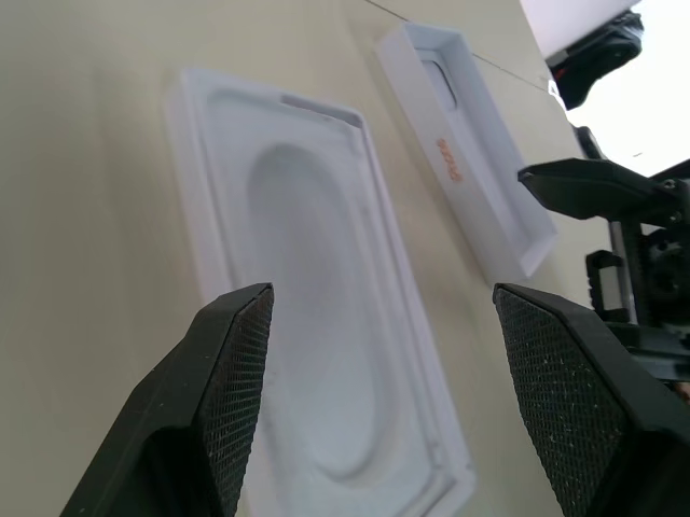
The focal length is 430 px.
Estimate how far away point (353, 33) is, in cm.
28.2
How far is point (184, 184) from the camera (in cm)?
15.1
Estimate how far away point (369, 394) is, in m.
0.18
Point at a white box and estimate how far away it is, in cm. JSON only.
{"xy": [490, 175], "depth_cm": 35.1}
